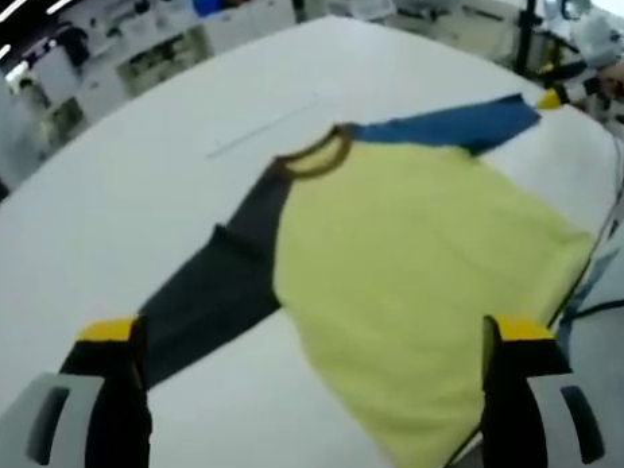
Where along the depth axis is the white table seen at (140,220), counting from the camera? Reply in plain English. Around 0.428 m.
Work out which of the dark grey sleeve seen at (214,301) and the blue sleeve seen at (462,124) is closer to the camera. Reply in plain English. Should be the dark grey sleeve.
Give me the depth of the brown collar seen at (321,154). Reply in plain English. 0.437 m, roughly.
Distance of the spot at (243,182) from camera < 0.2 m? No
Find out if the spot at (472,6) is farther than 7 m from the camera No
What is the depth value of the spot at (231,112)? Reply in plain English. Depth: 0.576 m.
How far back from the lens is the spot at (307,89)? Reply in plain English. 0.578 m, roughly.
